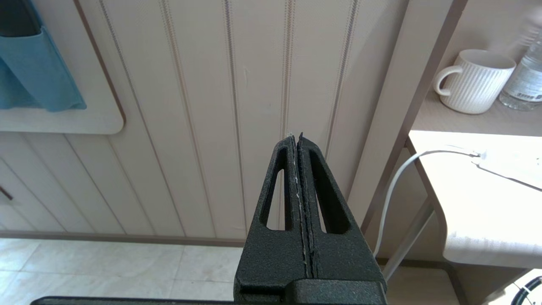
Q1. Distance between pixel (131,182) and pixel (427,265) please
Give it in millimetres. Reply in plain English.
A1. The distance of pixel (131,182) from pixel (427,265) is about 1081 millimetres.

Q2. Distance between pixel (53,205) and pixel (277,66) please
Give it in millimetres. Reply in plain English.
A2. The distance of pixel (53,205) from pixel (277,66) is about 882 millimetres.

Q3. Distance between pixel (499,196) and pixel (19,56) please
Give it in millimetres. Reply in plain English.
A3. The distance of pixel (499,196) from pixel (19,56) is about 826 millimetres.

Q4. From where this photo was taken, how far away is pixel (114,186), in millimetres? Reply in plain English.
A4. Pixel (114,186) lies at roughly 813 millimetres from the camera.

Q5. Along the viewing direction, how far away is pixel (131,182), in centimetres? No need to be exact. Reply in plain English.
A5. The depth of pixel (131,182) is 80 centimetres.

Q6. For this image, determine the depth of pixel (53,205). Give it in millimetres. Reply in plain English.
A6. The z-distance from the camera to pixel (53,205) is 898 millimetres.

